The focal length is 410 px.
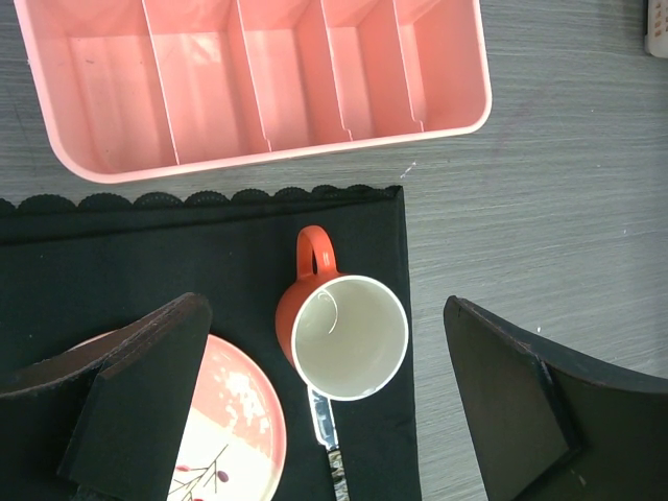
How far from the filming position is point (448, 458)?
42.8cm

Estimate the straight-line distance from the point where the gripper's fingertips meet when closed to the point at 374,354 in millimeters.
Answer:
164

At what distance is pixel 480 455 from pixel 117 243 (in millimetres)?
290

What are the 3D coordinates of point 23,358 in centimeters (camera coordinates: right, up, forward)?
(-22.4, -7.6, 29.2)

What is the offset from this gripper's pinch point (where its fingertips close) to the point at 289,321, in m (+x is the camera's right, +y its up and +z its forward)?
(-0.026, -0.027, 0.120)

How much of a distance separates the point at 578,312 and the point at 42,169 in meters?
0.55

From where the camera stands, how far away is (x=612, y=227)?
1.620 feet

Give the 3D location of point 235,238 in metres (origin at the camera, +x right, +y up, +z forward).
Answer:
(-0.082, 0.012, 0.337)

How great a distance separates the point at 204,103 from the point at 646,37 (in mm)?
524

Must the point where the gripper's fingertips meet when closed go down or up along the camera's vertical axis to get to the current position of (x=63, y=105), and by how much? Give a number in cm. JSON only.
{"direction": "up", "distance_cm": 10.8}

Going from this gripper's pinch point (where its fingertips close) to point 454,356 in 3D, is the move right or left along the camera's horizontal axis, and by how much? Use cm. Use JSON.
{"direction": "right", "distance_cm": 4.3}

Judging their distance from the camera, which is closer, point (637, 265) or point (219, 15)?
point (219, 15)

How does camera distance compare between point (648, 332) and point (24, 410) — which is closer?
point (24, 410)

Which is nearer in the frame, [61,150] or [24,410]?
[24,410]

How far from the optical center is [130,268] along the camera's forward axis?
31.3 centimetres

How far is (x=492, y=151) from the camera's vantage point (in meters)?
0.43

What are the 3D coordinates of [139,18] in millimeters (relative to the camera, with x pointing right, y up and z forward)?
(-140, 168, 290)

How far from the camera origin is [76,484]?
0.242 feet

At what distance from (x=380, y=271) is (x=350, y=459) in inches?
7.00

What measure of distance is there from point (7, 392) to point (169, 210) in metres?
0.28

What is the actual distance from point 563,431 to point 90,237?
0.32 m

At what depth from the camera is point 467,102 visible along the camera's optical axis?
13.33 inches

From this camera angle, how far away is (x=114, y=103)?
308 millimetres

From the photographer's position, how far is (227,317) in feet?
1.11

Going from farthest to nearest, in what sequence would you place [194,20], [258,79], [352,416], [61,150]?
[352,416] > [258,79] > [194,20] > [61,150]

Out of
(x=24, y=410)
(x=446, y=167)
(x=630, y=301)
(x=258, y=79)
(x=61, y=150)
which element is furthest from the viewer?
(x=630, y=301)

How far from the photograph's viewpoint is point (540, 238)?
45.7 centimetres
